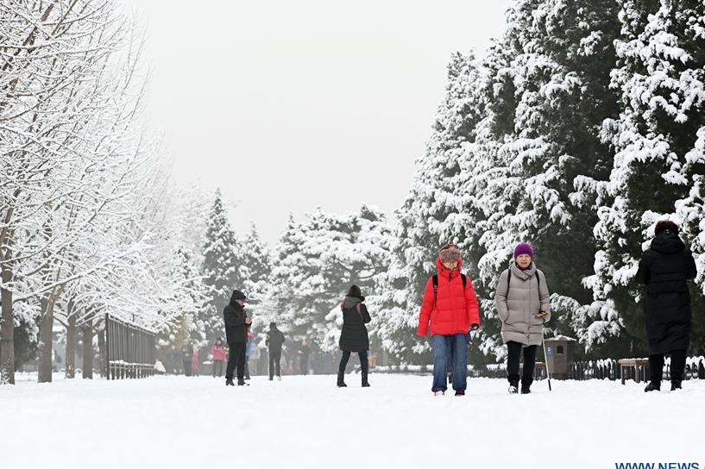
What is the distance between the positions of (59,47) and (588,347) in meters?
12.6

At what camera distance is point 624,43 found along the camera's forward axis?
2224cm

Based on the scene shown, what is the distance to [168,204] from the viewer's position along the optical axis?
4837cm

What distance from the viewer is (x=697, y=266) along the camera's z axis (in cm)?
1862

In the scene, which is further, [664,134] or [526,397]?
[664,134]

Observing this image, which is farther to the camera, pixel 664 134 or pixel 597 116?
pixel 597 116

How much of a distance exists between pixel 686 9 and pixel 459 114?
20.9 meters

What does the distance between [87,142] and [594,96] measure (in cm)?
1122

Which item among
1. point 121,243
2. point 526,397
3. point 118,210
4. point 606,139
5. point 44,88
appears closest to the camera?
point 526,397

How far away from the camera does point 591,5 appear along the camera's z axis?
2670cm

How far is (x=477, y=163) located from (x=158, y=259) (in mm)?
18040

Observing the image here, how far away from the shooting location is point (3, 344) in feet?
88.7

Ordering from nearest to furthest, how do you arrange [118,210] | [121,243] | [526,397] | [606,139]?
[526,397] → [606,139] → [118,210] → [121,243]

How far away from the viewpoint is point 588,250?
27101mm

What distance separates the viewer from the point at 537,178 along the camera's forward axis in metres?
27.0

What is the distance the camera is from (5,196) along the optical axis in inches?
777

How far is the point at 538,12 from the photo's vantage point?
91.4 ft

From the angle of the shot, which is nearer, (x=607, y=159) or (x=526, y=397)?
(x=526, y=397)

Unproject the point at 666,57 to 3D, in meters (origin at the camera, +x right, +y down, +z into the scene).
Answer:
(5.39, -3.04, 20.41)

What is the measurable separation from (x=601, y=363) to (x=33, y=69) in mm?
13133

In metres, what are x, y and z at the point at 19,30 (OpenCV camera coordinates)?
(-4.61, -2.83, 16.55)

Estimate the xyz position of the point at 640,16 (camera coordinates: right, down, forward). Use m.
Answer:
(5.31, -4.02, 21.94)

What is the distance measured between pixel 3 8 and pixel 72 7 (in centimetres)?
342
